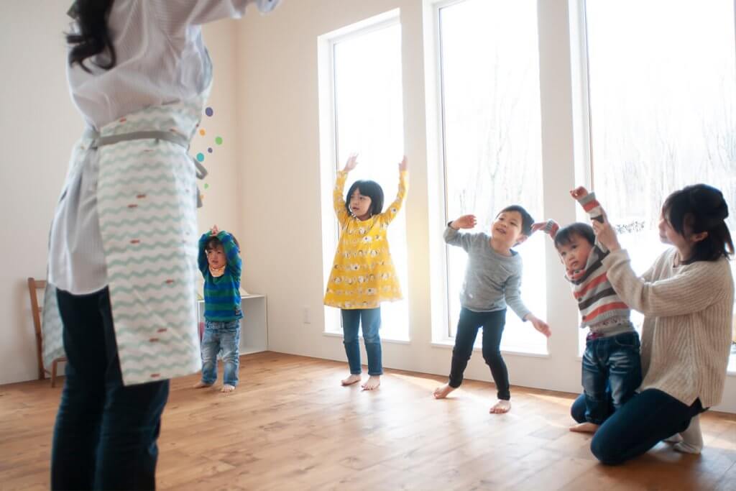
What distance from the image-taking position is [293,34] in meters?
4.34

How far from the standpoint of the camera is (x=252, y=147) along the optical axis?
15.3 feet

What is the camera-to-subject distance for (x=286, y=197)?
14.4ft

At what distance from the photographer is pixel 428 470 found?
190 centimetres

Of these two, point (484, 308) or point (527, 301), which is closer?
point (484, 308)

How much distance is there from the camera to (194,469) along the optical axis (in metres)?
1.97

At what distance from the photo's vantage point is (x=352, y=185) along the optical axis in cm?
347

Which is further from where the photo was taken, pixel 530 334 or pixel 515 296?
pixel 530 334

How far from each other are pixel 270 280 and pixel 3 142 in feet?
6.30

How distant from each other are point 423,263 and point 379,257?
0.34 m

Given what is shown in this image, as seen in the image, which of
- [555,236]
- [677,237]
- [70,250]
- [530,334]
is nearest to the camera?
[70,250]

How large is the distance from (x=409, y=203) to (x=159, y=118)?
8.89 feet

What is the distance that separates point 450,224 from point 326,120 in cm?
168

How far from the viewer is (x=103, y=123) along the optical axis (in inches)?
40.4

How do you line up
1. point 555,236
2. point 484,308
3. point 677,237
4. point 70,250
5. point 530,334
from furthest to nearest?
1. point 530,334
2. point 484,308
3. point 555,236
4. point 677,237
5. point 70,250

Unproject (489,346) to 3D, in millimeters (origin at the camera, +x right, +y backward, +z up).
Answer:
(555, -2768, -458)

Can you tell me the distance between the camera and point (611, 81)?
3.01 metres

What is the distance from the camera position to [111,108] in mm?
1007

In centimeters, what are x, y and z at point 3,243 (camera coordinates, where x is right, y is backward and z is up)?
(-215, -358, 1)

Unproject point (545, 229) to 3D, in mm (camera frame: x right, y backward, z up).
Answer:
(730, -2504, 65)

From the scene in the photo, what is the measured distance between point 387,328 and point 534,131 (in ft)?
5.12

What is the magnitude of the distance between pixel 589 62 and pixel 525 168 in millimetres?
617

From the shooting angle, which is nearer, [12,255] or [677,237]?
[677,237]
